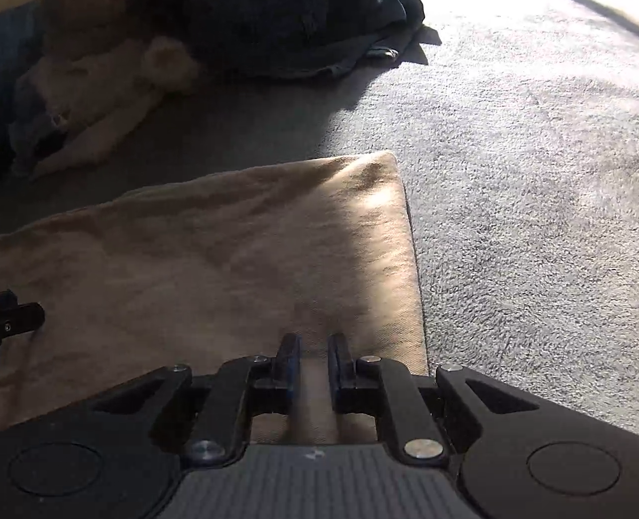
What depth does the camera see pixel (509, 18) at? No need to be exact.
Estimated at 38 cm.
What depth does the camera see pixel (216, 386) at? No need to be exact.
Estimated at 8 cm.
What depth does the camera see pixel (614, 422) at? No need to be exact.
Estimated at 12 cm.
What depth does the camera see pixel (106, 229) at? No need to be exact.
Estimated at 24 cm.
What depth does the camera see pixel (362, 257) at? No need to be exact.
Estimated at 19 cm.
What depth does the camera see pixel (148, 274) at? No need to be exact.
Estimated at 21 cm.
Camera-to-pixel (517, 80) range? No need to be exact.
27 cm or so.
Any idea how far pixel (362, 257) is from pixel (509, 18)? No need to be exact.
That's roughly 44 cm.
